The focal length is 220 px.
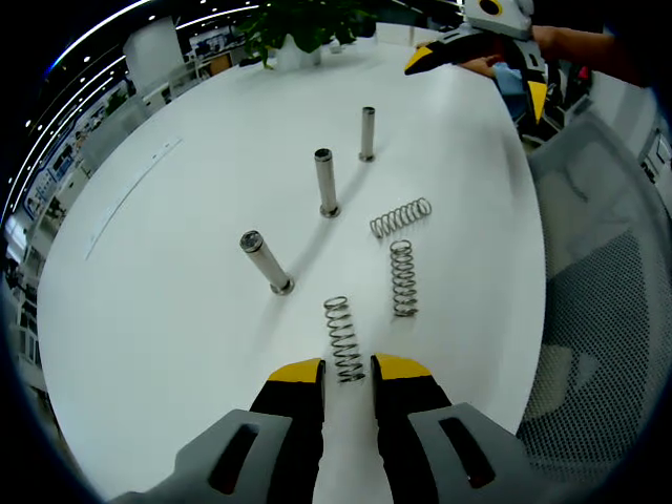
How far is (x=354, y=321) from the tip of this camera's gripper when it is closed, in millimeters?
30

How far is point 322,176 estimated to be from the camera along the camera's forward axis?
5.78 inches

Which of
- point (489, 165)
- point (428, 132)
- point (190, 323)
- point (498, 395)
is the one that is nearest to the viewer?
point (498, 395)

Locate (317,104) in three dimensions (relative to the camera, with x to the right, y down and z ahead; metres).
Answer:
(-0.044, -0.250, 0.305)

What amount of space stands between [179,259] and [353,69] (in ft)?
1.923

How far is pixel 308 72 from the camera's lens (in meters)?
0.434

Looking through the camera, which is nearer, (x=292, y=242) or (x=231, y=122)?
(x=292, y=242)

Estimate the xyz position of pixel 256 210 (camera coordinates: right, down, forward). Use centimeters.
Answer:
(-8.1, -4.2, 19.1)

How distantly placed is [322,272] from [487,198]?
18.2cm

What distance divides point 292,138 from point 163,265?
213 mm

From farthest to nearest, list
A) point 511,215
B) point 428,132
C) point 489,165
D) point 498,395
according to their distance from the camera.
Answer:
1. point 428,132
2. point 489,165
3. point 511,215
4. point 498,395

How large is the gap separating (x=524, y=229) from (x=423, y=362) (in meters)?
0.172

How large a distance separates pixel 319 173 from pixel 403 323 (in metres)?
0.116

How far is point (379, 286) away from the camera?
0.152m

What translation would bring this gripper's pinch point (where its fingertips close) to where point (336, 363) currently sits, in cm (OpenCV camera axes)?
(-0.9, 0.9, 1.2)

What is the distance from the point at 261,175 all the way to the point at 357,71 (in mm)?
446

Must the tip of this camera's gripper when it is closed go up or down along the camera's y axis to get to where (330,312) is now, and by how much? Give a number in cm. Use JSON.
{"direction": "up", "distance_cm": 2.1}

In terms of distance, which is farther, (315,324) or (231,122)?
(231,122)

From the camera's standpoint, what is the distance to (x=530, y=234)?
169 mm

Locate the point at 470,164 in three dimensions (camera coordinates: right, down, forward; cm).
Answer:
(15.2, -11.0, 22.0)

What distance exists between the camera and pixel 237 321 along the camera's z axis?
14.2 centimetres

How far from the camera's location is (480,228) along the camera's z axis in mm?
174

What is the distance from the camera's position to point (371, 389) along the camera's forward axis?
119mm

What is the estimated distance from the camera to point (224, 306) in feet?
0.484

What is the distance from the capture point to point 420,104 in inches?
12.02

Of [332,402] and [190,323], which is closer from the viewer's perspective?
[332,402]

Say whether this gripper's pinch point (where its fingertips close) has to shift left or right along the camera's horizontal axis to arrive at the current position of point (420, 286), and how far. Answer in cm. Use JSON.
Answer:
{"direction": "right", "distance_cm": 5.0}
